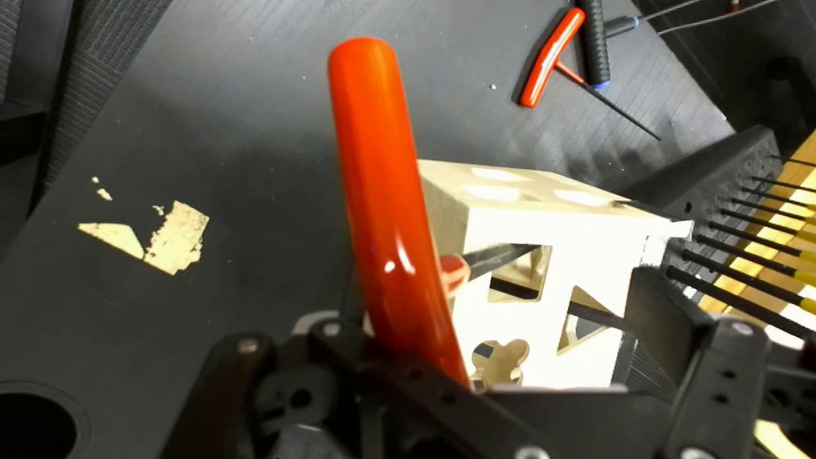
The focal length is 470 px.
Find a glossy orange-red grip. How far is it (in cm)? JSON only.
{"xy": [395, 250], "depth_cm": 10.7}
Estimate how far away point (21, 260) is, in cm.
29.9
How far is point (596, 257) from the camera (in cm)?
26.5
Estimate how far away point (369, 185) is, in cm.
10.9
